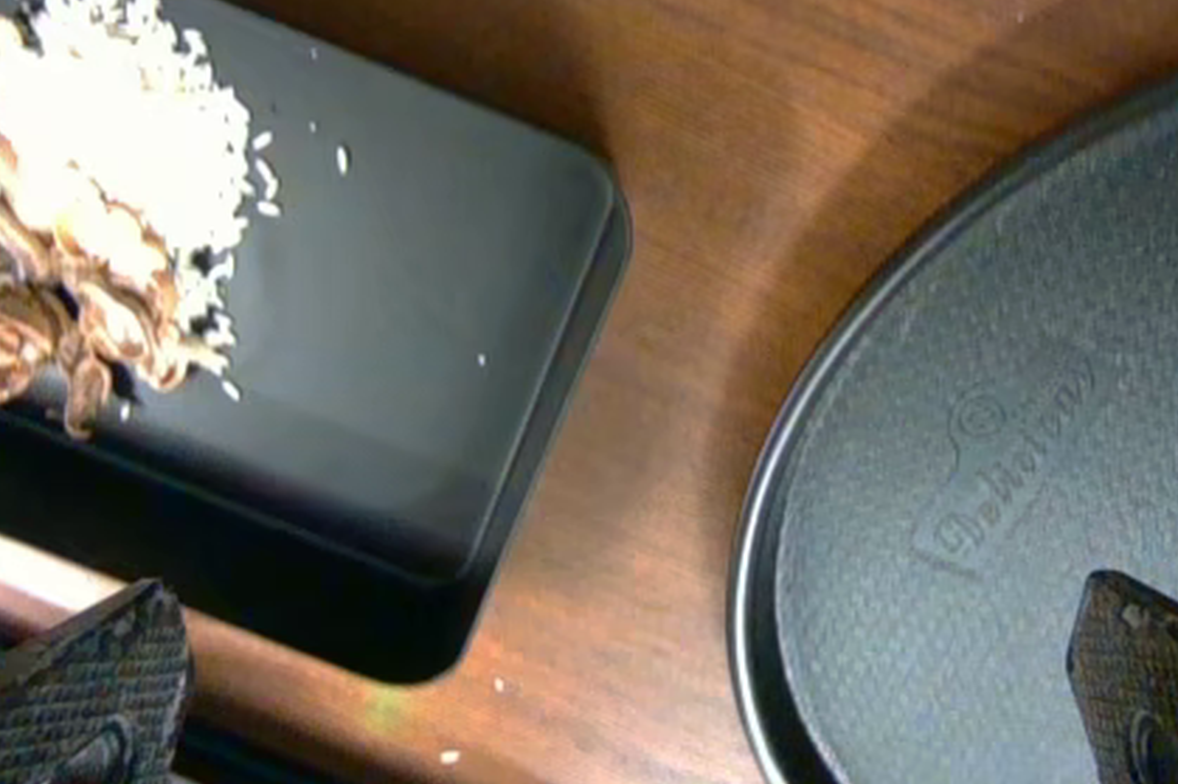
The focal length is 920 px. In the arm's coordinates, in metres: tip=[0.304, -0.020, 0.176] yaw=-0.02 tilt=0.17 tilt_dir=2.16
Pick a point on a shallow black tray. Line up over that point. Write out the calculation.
Shallow black tray: at (313, 501)
Going straight down, the gripper lands at: (697, 224)
Offset right in the image ~ -0.130 m
Offset up in the image ~ -0.103 m
Image right, in the arm's axes = (cos(yaw), sin(yaw)) = (cos(-0.02), sin(-0.02)) = (1.000, -0.020)
Image up, in the arm's axes = (-sin(yaw), cos(yaw)) = (0.020, 1.000)
Move = offset right * image right + offset up * image up = -0.130 * (1.000, -0.020) + (-0.103) * (0.020, 1.000) = (-0.132, -0.100) m
New position = tip + move = (0.304, -0.020) + (-0.132, -0.100) = (0.172, -0.120) m
Distance to move = sqrt((-0.132)**2 + (-0.100)**2) = 0.166 m
Lined up before moving (within 0.02 m)? 0.166 >= 0.02, so no
